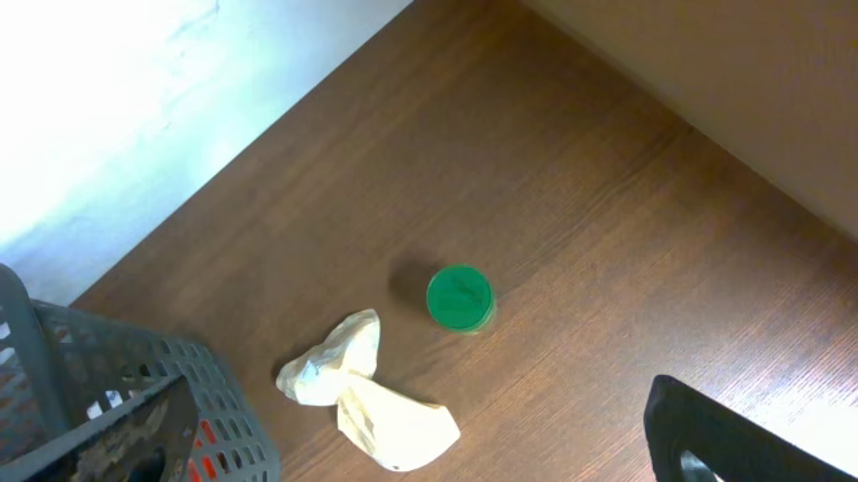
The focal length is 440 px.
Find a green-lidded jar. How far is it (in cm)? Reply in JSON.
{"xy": [460, 295], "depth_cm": 43.6}
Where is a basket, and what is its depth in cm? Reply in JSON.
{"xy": [82, 360], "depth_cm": 33.5}
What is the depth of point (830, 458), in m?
0.403
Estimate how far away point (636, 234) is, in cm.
49.4
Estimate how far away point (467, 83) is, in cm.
59.7
